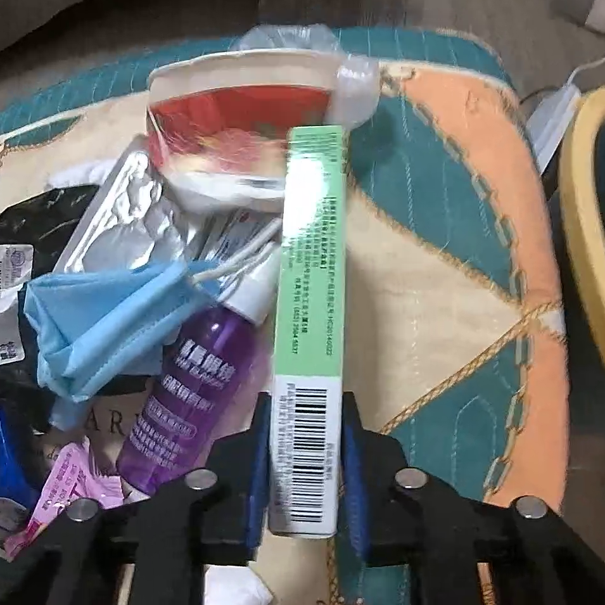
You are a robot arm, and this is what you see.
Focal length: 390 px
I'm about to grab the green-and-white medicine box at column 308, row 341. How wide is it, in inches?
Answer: 0.7 in
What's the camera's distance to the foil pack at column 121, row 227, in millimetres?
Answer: 171 mm
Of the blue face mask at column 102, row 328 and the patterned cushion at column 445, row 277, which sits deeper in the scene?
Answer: the patterned cushion
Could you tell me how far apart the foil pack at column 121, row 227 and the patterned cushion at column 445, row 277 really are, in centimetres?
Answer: 15.6 cm
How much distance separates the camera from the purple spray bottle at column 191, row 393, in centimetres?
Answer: 15.2 cm
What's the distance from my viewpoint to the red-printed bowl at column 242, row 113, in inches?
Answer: 6.3 in
